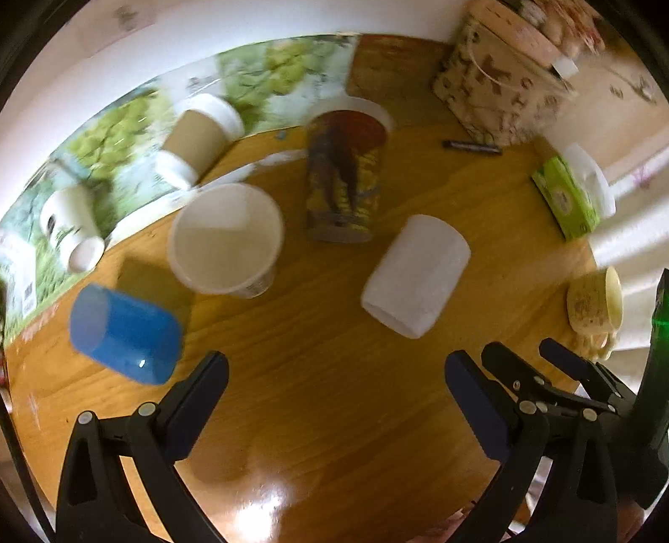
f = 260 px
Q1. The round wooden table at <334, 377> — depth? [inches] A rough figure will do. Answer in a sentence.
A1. Measured from the camera, the round wooden table at <334, 377> is 8 in away.

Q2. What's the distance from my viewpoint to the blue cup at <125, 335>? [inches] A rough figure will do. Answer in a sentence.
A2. From the lens, the blue cup at <125, 335> is about 6 in away.

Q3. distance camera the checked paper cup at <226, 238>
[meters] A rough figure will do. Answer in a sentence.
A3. The checked paper cup at <226, 238> appears at a camera distance of 0.15 m.

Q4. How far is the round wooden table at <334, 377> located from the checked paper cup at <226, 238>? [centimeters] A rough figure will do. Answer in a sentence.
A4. The segment joining the round wooden table at <334, 377> and the checked paper cup at <226, 238> has a length of 14 cm.

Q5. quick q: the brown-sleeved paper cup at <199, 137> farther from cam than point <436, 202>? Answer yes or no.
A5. No

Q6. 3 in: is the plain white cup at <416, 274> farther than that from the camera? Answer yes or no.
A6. Yes

